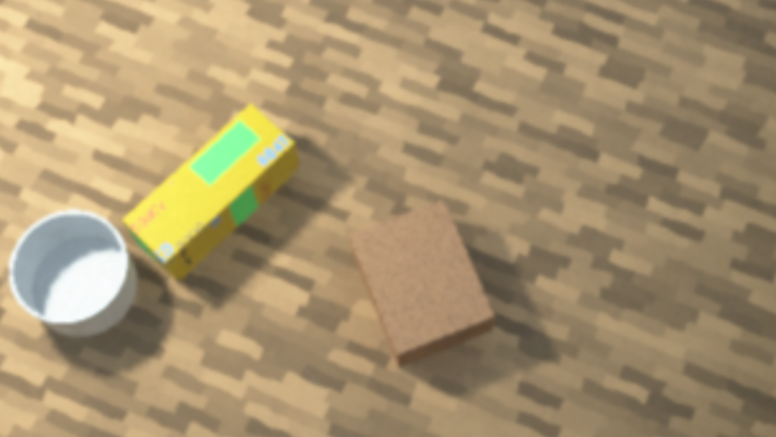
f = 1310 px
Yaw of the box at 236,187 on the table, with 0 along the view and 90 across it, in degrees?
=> 49 deg.
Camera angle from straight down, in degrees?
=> 20 deg.
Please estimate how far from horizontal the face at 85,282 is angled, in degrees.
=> 0 deg.
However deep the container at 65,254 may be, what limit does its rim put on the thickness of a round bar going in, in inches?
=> 4 in.
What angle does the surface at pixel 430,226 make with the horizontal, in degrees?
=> 0 deg.
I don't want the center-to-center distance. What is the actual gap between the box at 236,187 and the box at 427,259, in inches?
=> 4 in.
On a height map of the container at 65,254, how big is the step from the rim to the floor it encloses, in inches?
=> 2 in.
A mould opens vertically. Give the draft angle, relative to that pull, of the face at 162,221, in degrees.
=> 90 deg.
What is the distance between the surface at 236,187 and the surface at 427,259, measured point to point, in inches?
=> 7 in.
